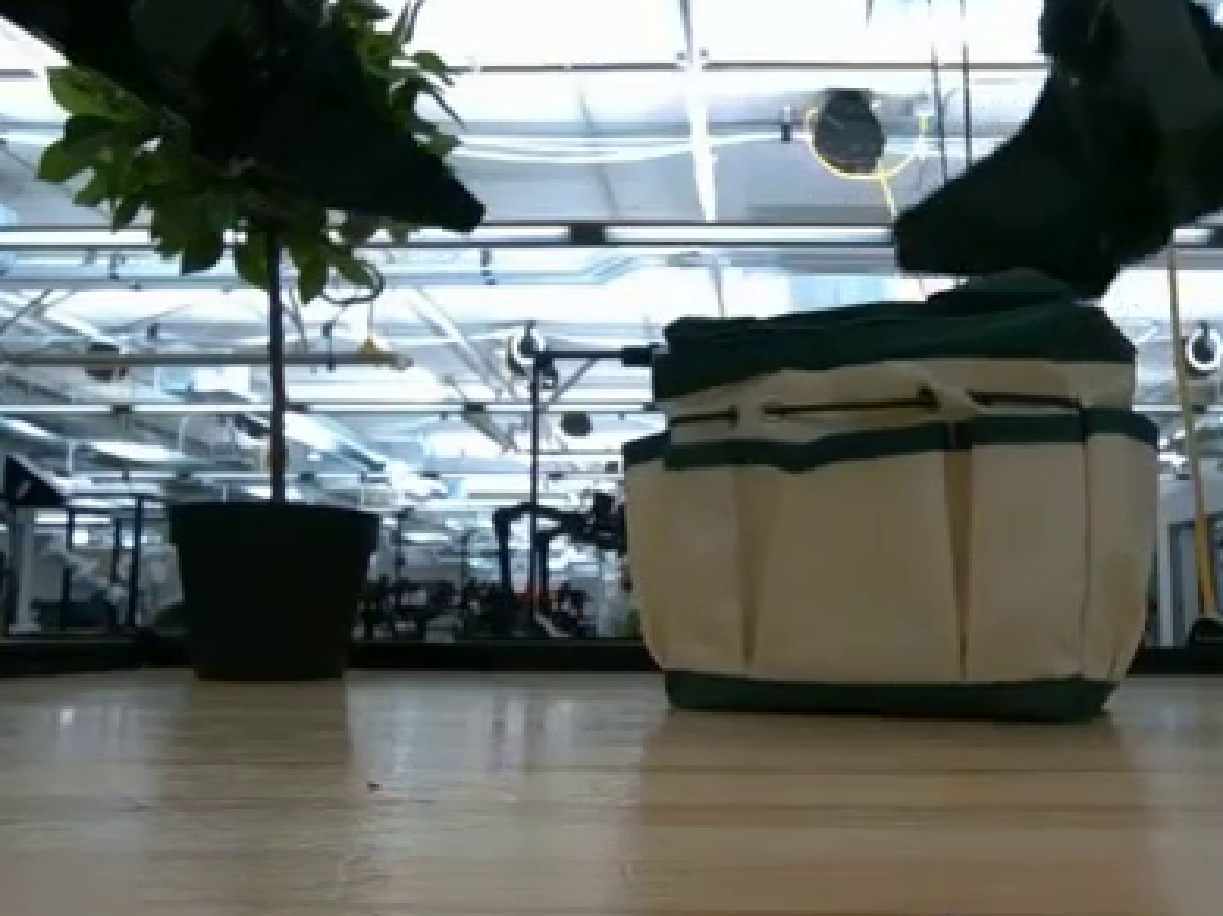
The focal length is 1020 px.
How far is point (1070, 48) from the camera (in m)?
0.431
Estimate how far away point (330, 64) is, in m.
0.347
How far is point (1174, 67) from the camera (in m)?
0.307
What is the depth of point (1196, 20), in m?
0.309
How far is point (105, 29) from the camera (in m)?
0.333
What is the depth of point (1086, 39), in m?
0.415
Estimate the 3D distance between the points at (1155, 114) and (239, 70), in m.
0.288
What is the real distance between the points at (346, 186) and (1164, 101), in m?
0.271
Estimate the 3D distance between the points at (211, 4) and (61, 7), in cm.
9.4
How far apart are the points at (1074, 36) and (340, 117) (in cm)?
29.1
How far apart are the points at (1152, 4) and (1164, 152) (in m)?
0.047
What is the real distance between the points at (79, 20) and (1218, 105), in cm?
38.9
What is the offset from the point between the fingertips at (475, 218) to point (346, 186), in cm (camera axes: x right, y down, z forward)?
-3.7, -0.2, -2.9
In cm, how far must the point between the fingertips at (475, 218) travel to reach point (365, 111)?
5.1
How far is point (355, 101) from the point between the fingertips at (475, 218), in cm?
5.5
